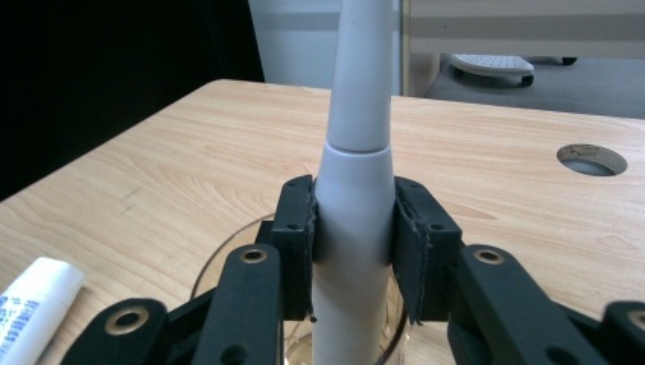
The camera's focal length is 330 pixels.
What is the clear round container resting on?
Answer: It is resting on the light wood tabletop.
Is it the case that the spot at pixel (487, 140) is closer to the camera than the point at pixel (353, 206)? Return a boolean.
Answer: False
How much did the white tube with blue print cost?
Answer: The photo can't tell me what it cost.
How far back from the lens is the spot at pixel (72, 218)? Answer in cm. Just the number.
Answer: 33.3
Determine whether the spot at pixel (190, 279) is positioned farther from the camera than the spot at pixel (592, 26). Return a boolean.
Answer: False
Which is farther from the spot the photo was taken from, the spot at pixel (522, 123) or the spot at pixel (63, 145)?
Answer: spot at pixel (63, 145)
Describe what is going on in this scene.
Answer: A black two-fingered gripper is closed around a smooth, pale upright object above a clear round container on a light wood table. A white tube with blue print lies at the left, and there is a round hole in the tabletop at the right. Behind the table, part of a wheeled base can be seen on a grey floor.
